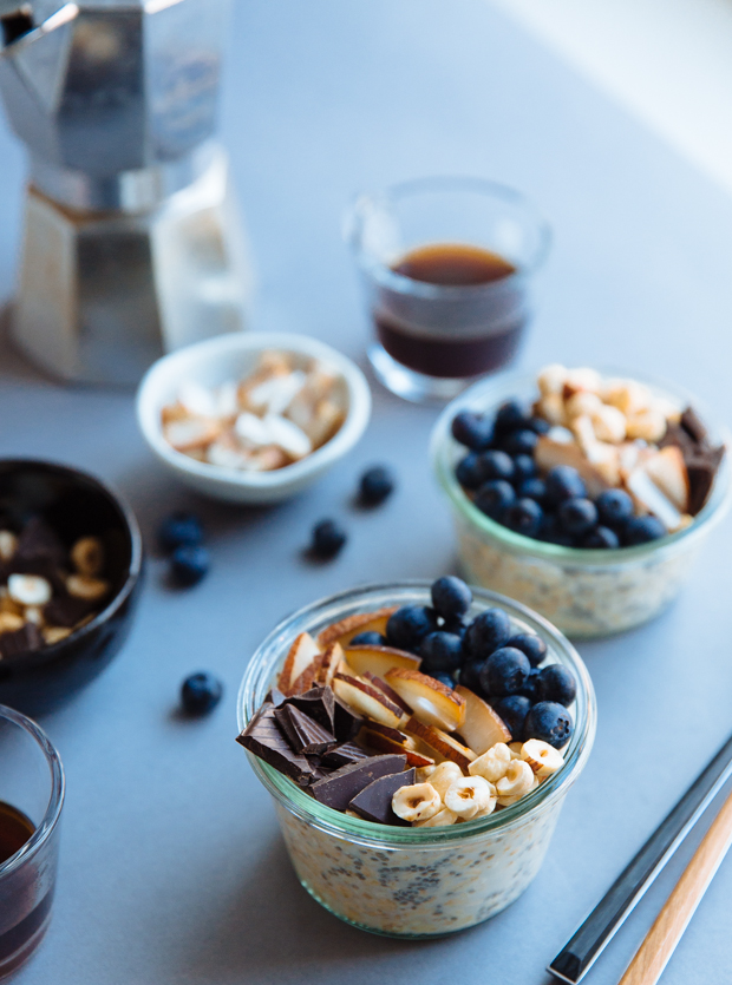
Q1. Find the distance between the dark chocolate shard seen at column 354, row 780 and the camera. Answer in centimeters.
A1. 44.3 cm

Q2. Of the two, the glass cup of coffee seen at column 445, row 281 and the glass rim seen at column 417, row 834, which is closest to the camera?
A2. the glass rim

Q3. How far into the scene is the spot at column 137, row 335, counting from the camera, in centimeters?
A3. 66.9 cm

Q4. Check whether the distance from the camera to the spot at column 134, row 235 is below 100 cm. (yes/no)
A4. yes

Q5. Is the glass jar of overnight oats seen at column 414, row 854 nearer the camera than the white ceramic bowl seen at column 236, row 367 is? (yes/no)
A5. yes

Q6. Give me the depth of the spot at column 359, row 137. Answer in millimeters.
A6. 848 mm

